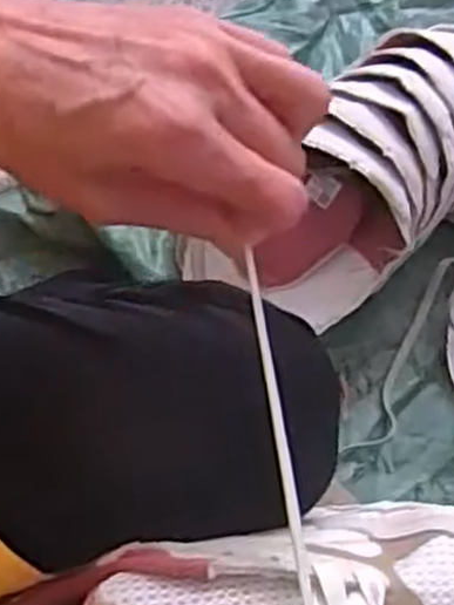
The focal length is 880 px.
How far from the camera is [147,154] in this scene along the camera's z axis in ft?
0.875

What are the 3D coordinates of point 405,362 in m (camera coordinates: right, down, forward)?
(0.150, 0.051, 0.734)

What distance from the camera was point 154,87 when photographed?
263 mm

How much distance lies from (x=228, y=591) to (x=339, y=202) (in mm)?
428

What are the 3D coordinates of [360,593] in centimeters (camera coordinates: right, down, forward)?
(4.9, 10.5, 32.1)

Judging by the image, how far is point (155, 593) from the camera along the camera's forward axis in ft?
1.043

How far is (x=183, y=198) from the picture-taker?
0.296 m

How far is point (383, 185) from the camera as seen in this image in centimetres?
64.0

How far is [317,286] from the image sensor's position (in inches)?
27.37

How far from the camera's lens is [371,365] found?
2.386ft

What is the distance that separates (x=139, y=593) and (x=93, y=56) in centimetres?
18.3

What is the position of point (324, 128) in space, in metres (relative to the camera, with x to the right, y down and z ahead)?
(0.073, -0.130, 0.647)

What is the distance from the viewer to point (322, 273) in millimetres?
697

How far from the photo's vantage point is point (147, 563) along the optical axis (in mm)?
326
